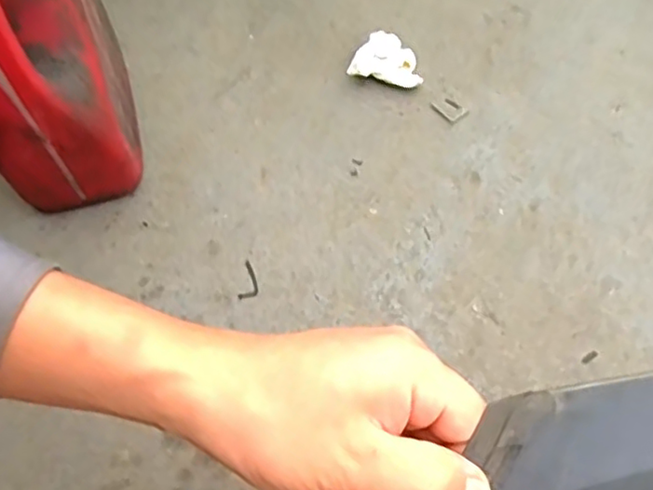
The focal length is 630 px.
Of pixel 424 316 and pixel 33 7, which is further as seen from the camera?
pixel 424 316

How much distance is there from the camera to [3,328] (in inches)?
8.63

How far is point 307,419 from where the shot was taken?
0.700 feet

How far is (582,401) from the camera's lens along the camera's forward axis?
0.233 metres

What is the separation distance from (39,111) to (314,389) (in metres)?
0.334

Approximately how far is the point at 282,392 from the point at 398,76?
0.460 metres

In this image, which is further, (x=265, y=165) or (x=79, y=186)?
(x=265, y=165)

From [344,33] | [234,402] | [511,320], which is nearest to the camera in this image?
[234,402]

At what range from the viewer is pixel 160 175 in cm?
59.1

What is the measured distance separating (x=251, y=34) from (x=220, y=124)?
0.121 m

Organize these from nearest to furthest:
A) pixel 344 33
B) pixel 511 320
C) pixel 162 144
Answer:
1. pixel 511 320
2. pixel 162 144
3. pixel 344 33

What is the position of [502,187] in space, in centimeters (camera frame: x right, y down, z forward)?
(16.2, -5.3, 58.4)

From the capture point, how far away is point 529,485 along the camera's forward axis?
22.8 centimetres

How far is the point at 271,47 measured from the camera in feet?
2.175

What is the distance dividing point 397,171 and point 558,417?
1.257 feet

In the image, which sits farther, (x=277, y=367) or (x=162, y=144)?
(x=162, y=144)

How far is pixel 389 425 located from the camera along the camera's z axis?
22.2cm

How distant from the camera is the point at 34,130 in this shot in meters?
0.459

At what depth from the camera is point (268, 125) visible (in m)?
0.621

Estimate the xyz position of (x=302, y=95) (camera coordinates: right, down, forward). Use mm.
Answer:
(-24, -149, 634)

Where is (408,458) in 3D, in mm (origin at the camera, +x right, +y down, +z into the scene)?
(27, 70, 208)

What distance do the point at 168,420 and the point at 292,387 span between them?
4.8 centimetres

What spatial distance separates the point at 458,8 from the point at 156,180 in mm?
367
